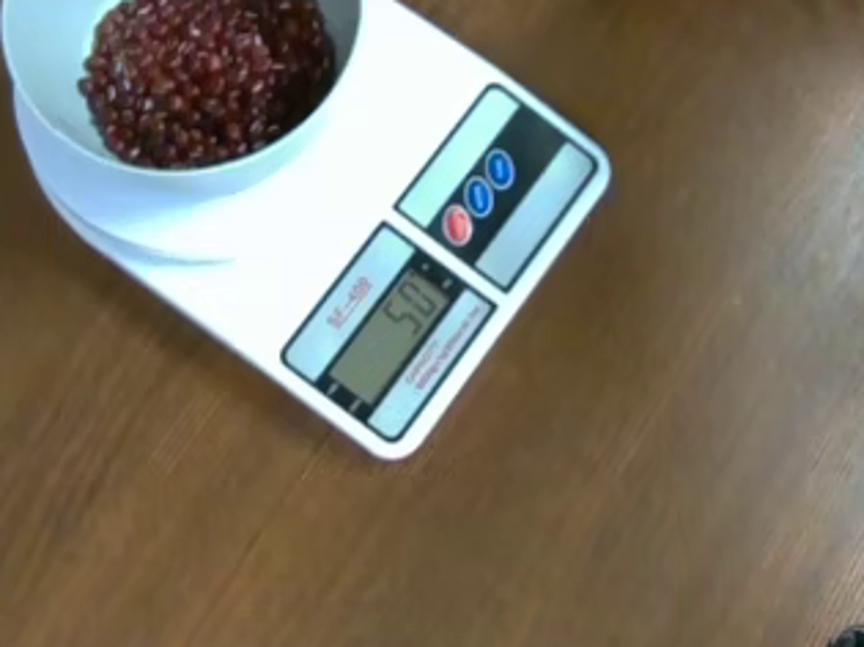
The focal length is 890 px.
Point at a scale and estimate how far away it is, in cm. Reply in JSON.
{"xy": [388, 116], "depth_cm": 35.3}
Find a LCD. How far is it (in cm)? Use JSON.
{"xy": [412, 308], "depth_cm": 34.4}
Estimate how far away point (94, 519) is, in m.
0.34
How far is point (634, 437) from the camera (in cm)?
35.4
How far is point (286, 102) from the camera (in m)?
0.32
